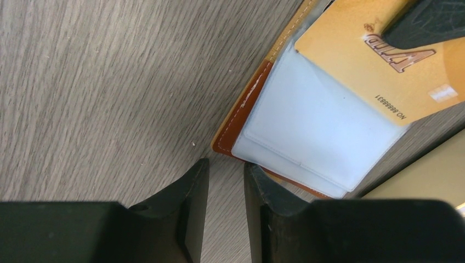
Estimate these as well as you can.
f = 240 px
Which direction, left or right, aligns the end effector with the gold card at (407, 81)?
right
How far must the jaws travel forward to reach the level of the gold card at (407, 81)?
12 mm
